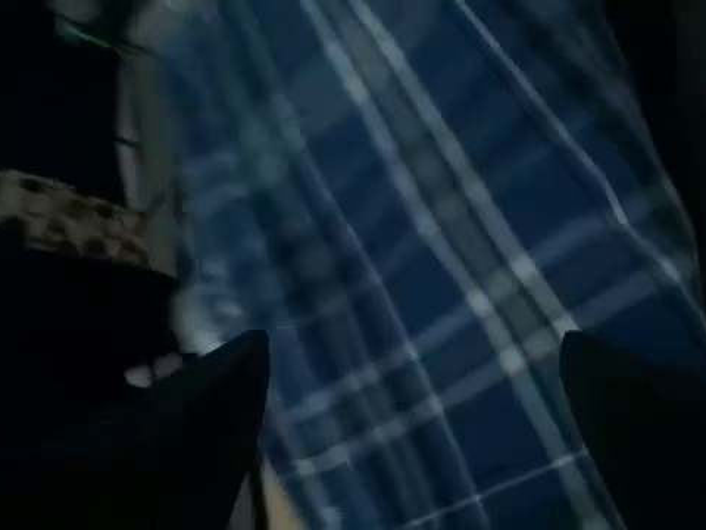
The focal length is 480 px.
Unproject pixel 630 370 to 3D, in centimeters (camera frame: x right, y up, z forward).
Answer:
(4.9, -1.8, 8.2)

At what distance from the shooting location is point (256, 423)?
0.323 feet

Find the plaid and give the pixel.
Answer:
[444, 265]

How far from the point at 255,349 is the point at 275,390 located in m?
0.100

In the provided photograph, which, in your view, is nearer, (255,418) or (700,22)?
(255,418)

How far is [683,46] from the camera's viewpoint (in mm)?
172

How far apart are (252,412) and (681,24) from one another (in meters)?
0.202

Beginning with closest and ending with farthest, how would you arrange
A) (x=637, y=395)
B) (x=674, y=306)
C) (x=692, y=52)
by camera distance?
(x=637, y=395), (x=674, y=306), (x=692, y=52)

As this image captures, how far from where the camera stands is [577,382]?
0.098 metres

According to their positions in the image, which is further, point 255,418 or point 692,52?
point 692,52

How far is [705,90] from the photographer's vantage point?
0.541ft

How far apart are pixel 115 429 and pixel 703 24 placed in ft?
0.724

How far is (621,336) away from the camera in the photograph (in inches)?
4.85

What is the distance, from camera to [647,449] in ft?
0.251

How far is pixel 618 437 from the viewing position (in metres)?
0.084

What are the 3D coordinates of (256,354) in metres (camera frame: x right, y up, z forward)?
(-0.019, -0.018, 0.097)

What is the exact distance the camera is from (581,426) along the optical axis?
97 mm

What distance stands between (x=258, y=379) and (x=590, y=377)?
6.6 cm
